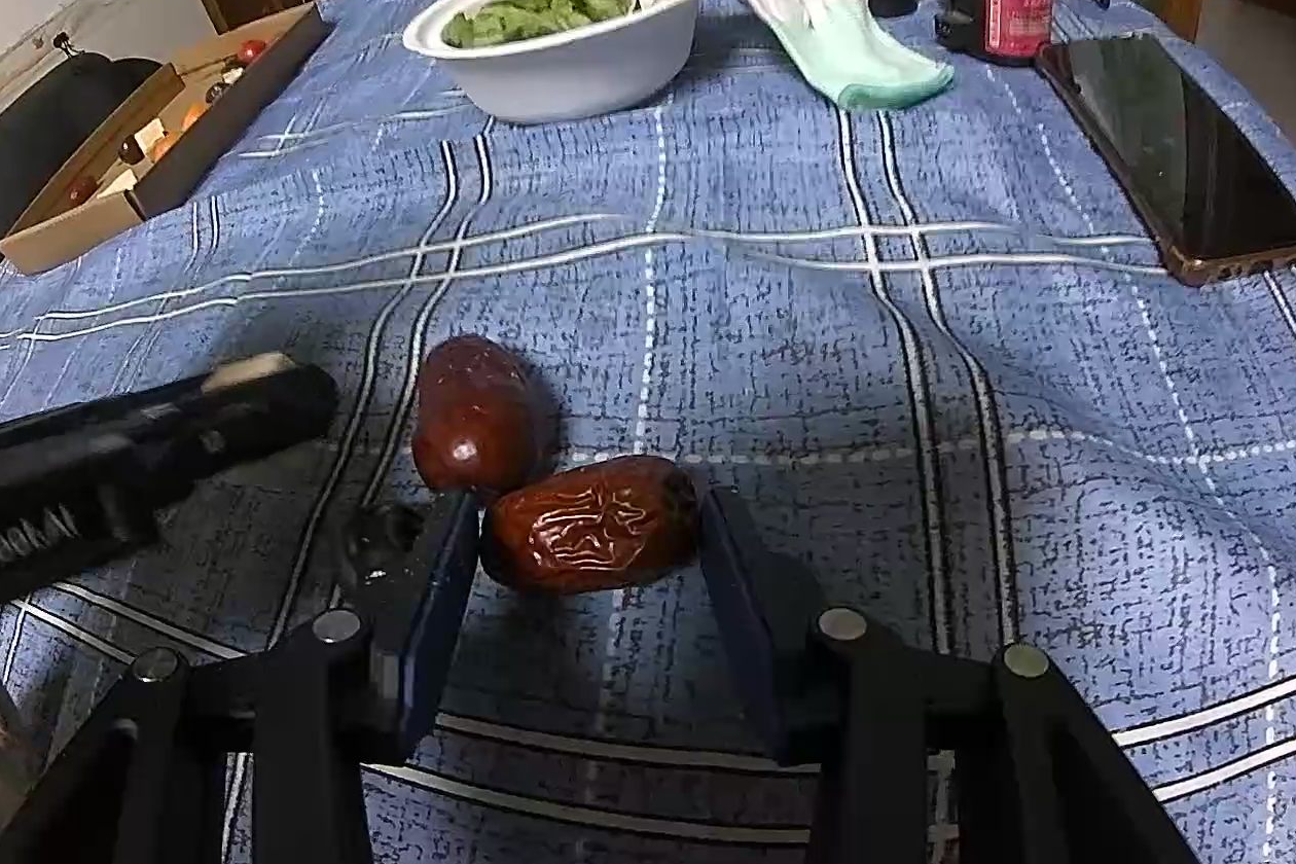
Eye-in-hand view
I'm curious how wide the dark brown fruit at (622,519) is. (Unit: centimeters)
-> 2.3 centimeters
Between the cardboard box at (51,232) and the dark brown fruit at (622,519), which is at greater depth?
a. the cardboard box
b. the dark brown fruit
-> a.
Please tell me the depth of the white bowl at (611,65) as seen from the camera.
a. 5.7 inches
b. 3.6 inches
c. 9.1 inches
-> c.
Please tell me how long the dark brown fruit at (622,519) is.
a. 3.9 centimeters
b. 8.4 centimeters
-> a.
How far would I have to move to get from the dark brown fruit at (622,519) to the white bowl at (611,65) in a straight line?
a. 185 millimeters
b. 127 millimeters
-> a.
